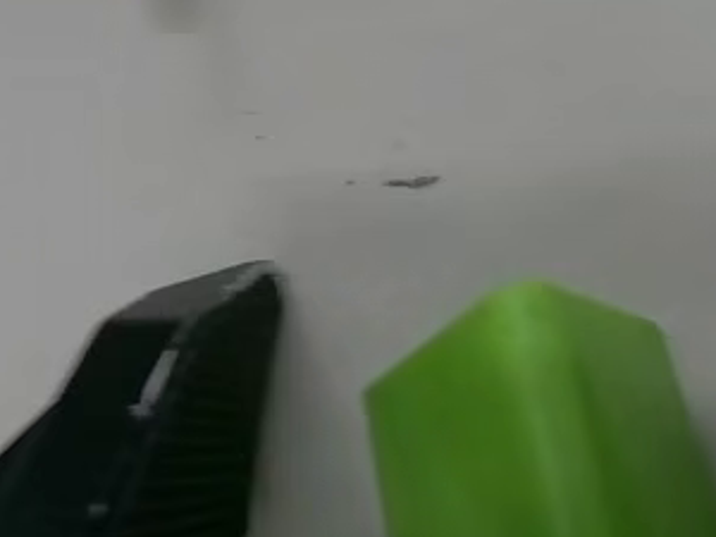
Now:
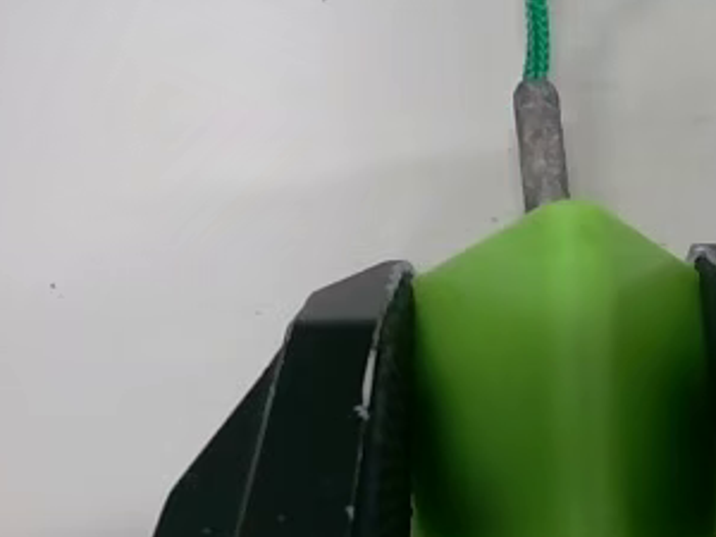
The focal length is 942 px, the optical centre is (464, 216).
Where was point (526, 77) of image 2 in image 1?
moved
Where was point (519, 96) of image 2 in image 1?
moved
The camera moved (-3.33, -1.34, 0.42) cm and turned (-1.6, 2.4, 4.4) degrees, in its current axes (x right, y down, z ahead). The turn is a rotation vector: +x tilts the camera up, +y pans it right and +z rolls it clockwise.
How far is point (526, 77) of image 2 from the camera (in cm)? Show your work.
In image 1: it moved, so can't triangulate
Depth ≈ 10.9 cm
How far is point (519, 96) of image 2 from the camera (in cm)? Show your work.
In image 1: it moved, so can't triangulate
Depth ≈ 10.8 cm
